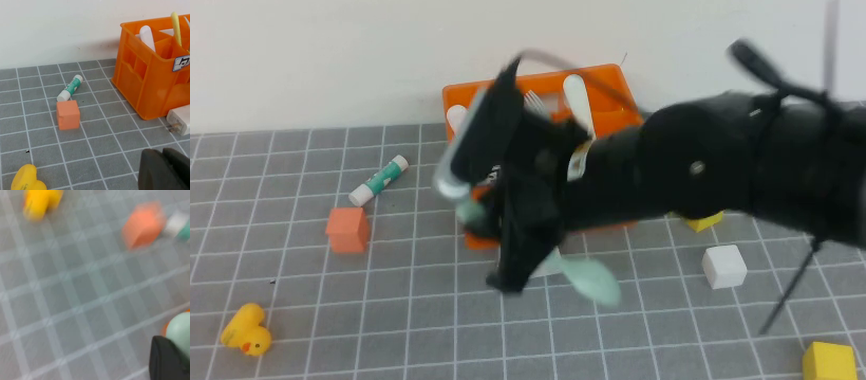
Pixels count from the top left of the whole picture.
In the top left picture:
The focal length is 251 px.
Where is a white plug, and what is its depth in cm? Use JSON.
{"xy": [184, 121], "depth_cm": 44.8}
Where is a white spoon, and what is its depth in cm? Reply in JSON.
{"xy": [146, 37], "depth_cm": 43.8}
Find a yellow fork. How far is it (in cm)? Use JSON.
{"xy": [176, 25], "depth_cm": 44.4}
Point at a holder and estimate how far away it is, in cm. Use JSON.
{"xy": [146, 83], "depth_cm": 44.5}
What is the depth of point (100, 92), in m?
0.559
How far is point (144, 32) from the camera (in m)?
0.435
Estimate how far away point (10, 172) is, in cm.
40.2
